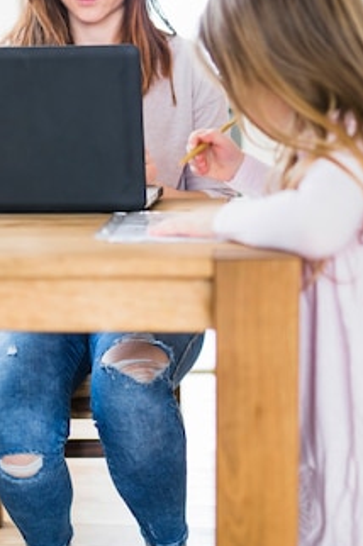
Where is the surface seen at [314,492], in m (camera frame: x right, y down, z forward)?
(0.14, 0.23, 1.18)

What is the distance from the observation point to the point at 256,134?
11.4 feet

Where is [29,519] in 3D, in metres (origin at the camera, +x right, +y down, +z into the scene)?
(-0.22, 0.36, 1.59)

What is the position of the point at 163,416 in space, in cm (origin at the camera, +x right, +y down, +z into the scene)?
(-2, 20, 154)

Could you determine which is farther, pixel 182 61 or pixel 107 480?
pixel 107 480

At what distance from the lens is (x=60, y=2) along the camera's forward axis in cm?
184

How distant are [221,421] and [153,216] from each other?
1.21 feet

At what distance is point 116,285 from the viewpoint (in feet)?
3.26

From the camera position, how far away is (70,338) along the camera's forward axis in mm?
1616

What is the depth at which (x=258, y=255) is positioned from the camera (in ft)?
3.30

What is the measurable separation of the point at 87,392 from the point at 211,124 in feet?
1.71

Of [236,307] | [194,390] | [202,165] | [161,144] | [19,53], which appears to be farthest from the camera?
[194,390]

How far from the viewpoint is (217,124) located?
190 centimetres

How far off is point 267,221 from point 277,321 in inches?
4.2

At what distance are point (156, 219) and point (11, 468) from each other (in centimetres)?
47

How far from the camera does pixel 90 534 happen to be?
217 centimetres

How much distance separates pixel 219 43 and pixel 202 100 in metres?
0.76

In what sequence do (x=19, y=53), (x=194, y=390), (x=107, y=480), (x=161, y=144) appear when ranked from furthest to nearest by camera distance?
(x=194, y=390), (x=107, y=480), (x=161, y=144), (x=19, y=53)

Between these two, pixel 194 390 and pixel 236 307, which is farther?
pixel 194 390

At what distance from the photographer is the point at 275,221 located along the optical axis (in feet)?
3.40

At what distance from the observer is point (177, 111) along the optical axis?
189 cm

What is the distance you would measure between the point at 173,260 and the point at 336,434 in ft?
0.94

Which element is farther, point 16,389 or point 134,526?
point 134,526
